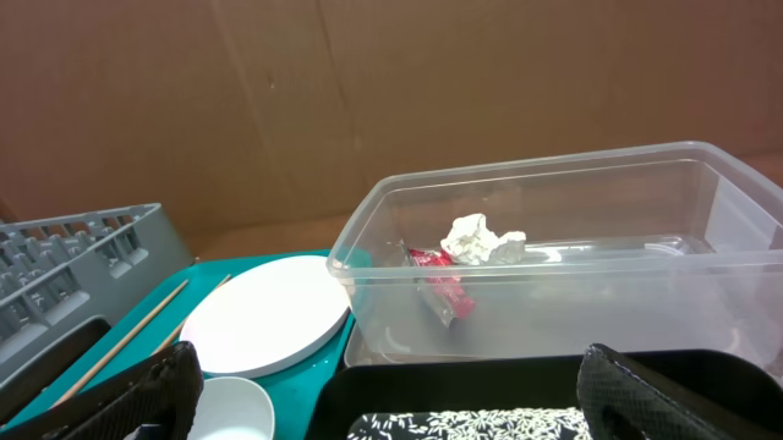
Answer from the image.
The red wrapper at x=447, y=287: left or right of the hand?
Right, I think.
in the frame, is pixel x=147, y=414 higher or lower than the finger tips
In the frame, pixel x=147, y=414 appears lower than the finger tips.
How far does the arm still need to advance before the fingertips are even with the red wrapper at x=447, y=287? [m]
I'd say 0.162 m.
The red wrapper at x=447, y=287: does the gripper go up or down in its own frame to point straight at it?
It's down.
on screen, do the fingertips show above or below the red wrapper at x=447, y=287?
The fingertips appear below the red wrapper at x=447, y=287 in the shot.
